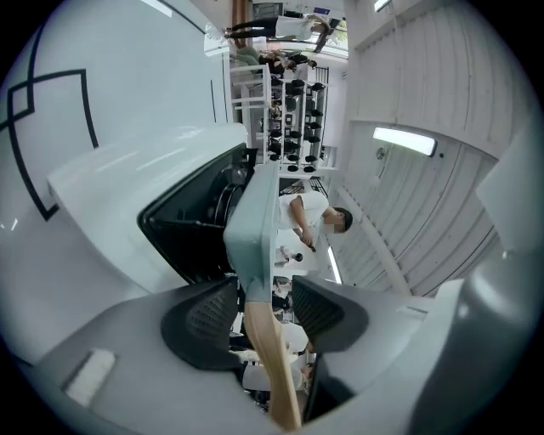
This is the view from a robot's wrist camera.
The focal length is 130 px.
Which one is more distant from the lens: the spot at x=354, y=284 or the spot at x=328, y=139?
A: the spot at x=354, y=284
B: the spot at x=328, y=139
B
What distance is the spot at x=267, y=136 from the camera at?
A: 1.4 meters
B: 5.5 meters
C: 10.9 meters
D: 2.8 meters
D
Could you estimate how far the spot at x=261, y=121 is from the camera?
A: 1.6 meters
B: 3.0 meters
B
